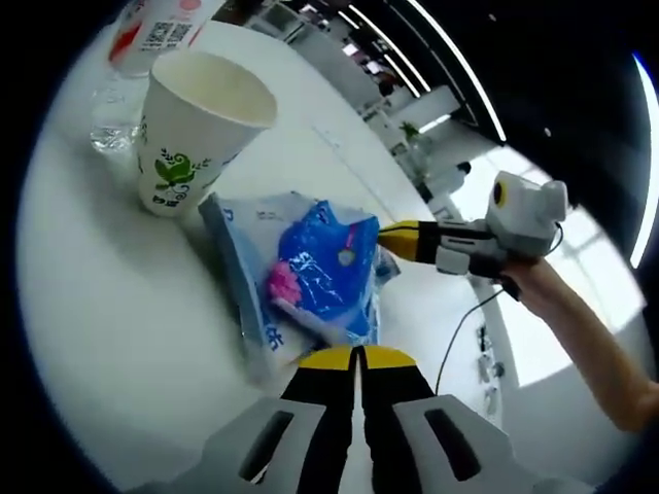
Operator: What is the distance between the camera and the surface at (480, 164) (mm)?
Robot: It's about 3357 mm away.
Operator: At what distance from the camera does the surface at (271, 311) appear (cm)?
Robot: The surface at (271, 311) sits about 12.2 cm away.
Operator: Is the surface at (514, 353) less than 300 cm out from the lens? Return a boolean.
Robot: True
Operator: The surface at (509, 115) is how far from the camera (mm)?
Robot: That's 2611 mm.
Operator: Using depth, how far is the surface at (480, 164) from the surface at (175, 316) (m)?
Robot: Just about 4.482 m.
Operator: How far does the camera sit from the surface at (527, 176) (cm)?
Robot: Looks like 250.6 cm.
